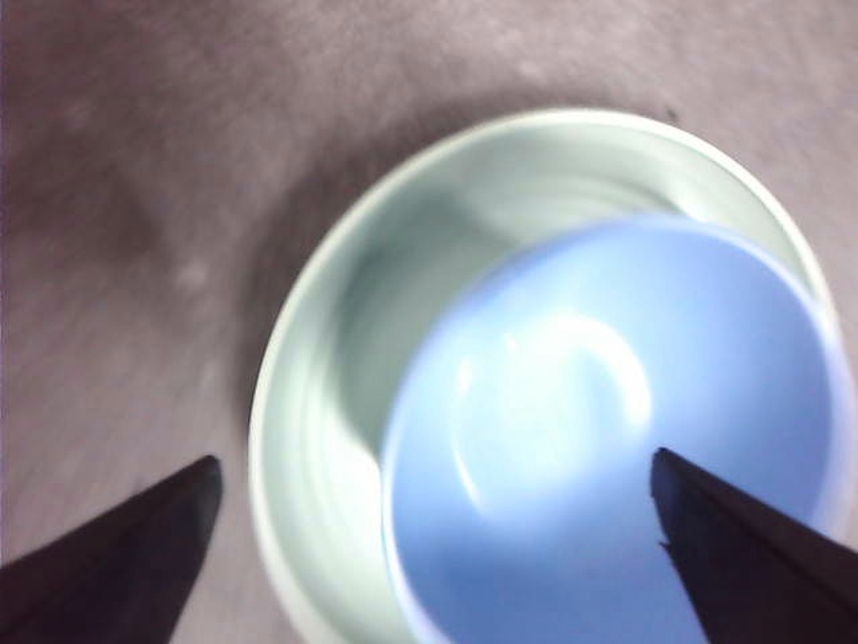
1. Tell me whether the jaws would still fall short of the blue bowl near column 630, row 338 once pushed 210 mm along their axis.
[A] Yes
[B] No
[B]
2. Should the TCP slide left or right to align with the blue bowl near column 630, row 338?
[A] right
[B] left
[A]
